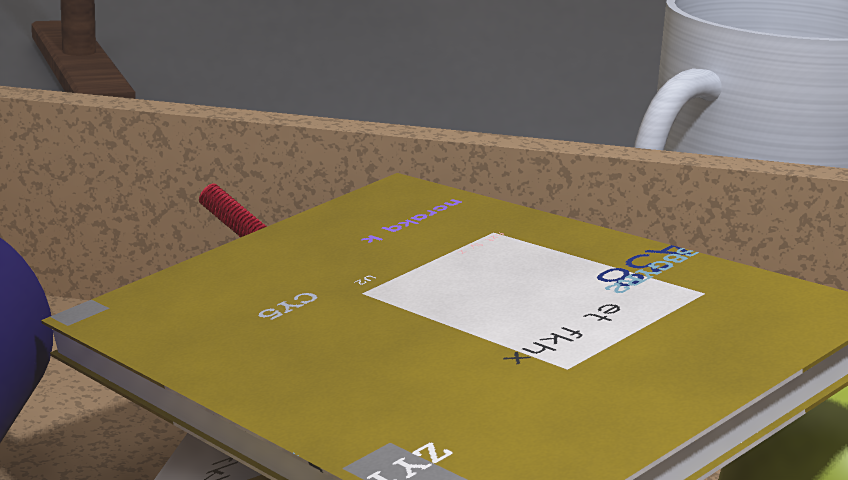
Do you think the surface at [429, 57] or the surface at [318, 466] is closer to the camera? surface at [318, 466]
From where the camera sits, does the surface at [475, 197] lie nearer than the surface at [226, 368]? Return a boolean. false
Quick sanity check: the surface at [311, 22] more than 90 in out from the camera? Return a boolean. false
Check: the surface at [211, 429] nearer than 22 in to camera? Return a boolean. true
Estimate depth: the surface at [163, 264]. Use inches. 21.1
